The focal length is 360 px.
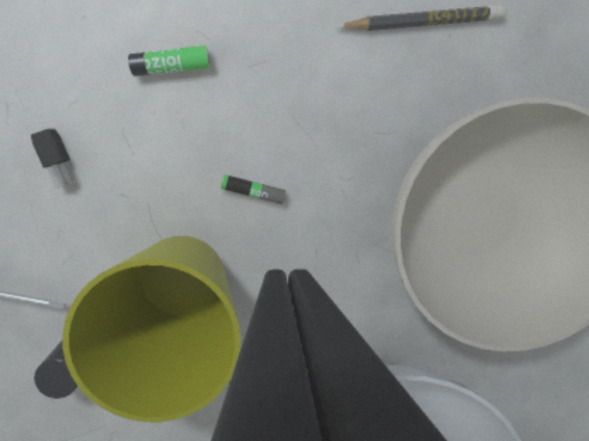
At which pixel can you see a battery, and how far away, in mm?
[253,188], 240 mm

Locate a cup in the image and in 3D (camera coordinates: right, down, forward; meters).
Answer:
(155, 333), at (-0.093, 0.073, 0.242)

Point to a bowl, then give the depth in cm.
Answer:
(520,224), 27.9 cm

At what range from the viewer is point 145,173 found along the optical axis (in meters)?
0.238

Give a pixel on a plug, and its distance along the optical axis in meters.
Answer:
(54, 156), 0.216 meters

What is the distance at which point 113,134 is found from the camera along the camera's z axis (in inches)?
8.98

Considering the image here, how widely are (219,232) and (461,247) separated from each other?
6.96 inches

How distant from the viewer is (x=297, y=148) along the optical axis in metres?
0.247

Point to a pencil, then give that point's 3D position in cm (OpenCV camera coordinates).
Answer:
[428,18], at (8.7, -13.3, 22.8)

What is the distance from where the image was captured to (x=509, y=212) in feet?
0.907

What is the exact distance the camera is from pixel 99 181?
23.5 centimetres

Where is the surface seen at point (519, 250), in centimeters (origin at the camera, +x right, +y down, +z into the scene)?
(16.3, 1.9, 28.3)

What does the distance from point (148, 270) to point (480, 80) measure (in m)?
0.269

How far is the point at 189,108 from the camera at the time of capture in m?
0.231

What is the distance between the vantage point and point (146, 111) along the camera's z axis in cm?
22.7

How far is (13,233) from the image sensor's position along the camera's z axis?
9.31 inches

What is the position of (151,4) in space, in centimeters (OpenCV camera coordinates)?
(-9.4, -14.1, 21.0)

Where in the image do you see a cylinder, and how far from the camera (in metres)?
(55,375), 0.230 metres
